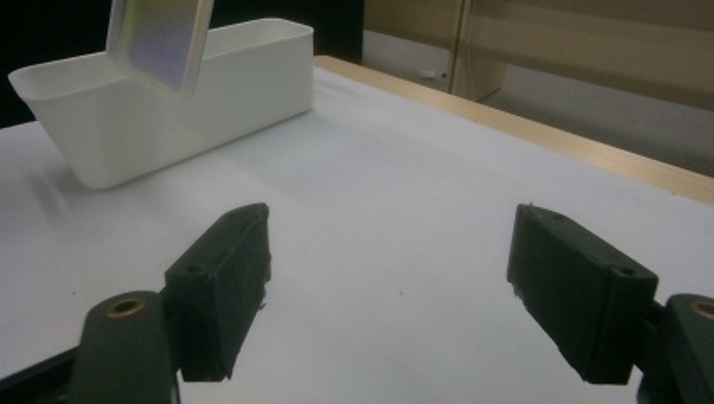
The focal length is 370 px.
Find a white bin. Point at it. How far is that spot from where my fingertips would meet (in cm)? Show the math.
Where the fingertips would meet: at (385, 223), depth ≈ 11.2 cm
White bin: at (122, 130), depth ≈ 31.4 cm
Ahead = object depth - fingertip depth = 31.4 - 11.2 = 20.2 cm
Right of the fingertips ≈ -21.1 cm
Down from the fingertips ≈ -6.8 cm
Total distance = sqrt(ahead^2 + right^2 + down^2) = sqrt(20.2^2 + (-21.1)^2 + (-6.8)^2) = 30.0 cm
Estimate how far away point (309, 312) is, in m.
0.23
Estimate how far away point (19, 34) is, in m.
0.60
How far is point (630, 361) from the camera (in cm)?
6.8
